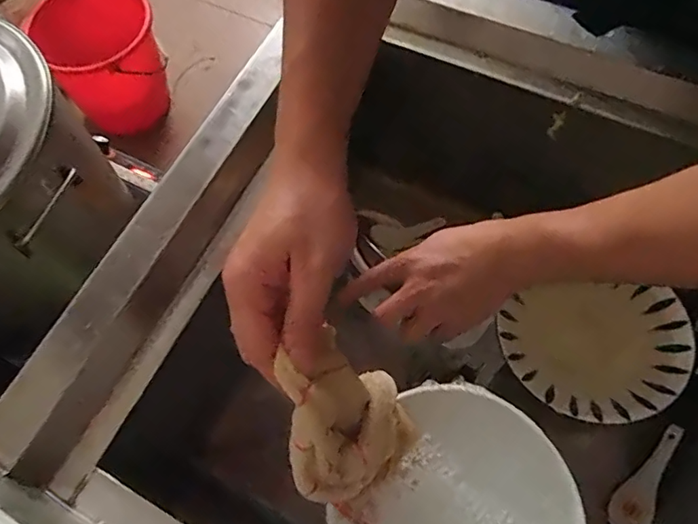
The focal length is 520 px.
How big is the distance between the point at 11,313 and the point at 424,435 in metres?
0.69

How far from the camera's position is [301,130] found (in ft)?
1.00

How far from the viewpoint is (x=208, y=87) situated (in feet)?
4.89

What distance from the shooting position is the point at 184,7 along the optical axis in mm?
1491

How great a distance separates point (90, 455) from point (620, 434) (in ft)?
1.71

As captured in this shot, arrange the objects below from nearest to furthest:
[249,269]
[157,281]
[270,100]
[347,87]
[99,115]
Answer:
[249,269] < [347,87] < [157,281] < [270,100] < [99,115]

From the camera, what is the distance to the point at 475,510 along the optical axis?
41.1cm

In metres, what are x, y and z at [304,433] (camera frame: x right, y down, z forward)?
(-0.029, 0.106, 0.328)

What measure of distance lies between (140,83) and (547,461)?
121.4cm

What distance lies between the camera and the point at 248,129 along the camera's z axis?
0.45 metres

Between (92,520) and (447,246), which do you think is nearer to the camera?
(92,520)

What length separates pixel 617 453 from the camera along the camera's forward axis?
58.3 centimetres

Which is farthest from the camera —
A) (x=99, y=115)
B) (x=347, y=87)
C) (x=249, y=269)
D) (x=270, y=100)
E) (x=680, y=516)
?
(x=99, y=115)

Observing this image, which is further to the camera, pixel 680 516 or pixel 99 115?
pixel 99 115

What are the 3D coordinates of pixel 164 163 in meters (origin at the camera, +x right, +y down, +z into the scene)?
(-0.502, -0.269, 1.372)

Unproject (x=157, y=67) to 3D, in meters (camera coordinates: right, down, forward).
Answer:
(-0.483, -0.489, 1.265)

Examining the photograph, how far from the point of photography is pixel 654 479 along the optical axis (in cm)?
56.9

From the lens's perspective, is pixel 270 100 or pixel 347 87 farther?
pixel 270 100

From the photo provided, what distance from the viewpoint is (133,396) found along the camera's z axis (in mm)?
383

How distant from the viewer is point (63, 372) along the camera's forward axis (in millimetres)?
366

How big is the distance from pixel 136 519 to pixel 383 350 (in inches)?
12.89

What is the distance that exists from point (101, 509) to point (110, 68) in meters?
1.06

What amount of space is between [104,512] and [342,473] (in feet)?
0.56
